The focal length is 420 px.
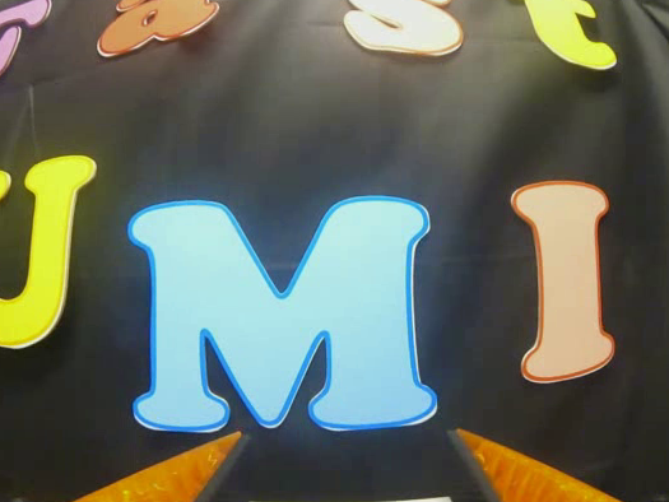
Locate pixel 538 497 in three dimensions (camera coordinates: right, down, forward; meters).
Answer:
(0.057, 0.079, 0.084)

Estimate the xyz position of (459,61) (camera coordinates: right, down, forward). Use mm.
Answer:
(168, -296, 482)

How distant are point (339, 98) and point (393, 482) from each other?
0.524 metres

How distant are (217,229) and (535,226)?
37.2cm

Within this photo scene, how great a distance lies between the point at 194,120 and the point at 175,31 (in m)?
0.195

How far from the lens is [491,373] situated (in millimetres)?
423

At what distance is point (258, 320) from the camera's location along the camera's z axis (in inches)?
16.20

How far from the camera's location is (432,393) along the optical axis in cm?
41.2

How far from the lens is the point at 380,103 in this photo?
0.465 meters

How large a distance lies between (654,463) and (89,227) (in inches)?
35.36

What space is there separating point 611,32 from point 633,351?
628 millimetres

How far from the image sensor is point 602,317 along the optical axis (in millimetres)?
439

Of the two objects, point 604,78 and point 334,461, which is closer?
point 334,461

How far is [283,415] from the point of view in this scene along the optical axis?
1.315 feet

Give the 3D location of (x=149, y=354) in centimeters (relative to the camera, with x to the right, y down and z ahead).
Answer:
(-20.8, 13.0, 40.8)

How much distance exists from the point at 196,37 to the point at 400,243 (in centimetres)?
43.3

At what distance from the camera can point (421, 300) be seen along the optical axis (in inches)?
16.80

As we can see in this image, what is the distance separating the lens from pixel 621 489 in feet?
1.321

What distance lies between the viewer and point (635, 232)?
17.94 inches

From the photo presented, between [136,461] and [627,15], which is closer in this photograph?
[136,461]
